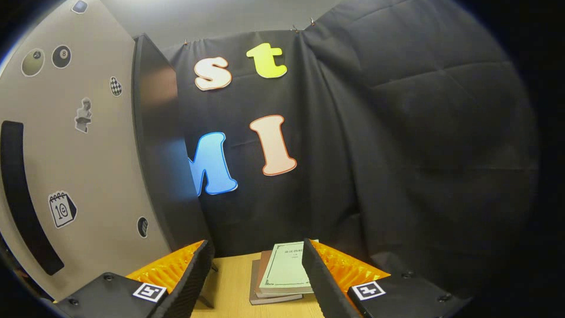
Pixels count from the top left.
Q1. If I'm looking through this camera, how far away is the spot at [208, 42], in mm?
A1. 797

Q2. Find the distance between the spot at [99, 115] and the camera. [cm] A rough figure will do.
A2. 19

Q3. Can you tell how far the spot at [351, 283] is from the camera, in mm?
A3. 81

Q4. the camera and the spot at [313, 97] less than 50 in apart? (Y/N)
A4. Y

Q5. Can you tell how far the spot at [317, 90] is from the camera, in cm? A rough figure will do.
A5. 84

